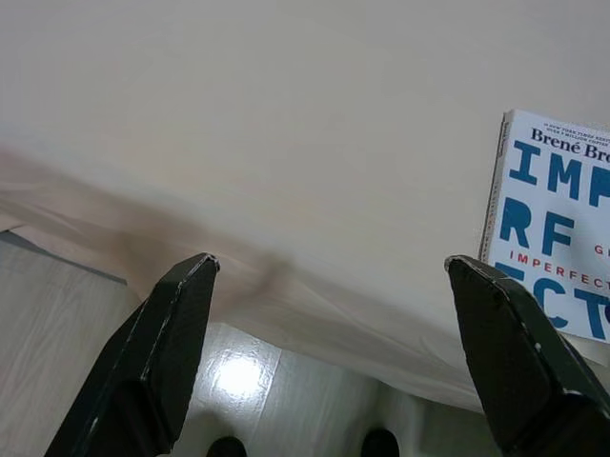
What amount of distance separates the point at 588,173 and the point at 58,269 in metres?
0.730

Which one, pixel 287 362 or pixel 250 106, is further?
pixel 287 362

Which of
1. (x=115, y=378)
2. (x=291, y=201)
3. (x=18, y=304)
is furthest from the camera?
(x=18, y=304)

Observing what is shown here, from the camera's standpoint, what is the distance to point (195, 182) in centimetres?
26.6

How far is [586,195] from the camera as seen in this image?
1.047 feet

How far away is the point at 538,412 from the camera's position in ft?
0.222

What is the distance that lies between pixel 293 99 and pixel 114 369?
27.1cm

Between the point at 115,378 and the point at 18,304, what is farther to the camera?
the point at 18,304

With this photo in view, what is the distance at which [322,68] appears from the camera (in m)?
0.322

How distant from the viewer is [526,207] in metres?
0.306

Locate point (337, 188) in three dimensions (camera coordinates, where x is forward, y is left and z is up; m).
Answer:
(0.284, -0.023, 0.029)

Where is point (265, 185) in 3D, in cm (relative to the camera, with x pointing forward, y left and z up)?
(27.4, 2.9, 3.0)

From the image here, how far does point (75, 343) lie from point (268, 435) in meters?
0.347

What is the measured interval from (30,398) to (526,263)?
695 mm

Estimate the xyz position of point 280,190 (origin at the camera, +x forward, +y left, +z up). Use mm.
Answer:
(275, 18, 26)

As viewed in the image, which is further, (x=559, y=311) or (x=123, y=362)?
(x=559, y=311)

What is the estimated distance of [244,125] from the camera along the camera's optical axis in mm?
289

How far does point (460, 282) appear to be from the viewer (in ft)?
0.337

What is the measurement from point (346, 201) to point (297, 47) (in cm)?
14.5

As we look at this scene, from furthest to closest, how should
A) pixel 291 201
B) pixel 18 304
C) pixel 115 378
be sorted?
pixel 18 304
pixel 291 201
pixel 115 378

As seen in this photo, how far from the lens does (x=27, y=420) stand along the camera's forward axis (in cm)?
57.6

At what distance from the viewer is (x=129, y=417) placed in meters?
0.067

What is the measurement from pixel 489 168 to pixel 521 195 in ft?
0.108
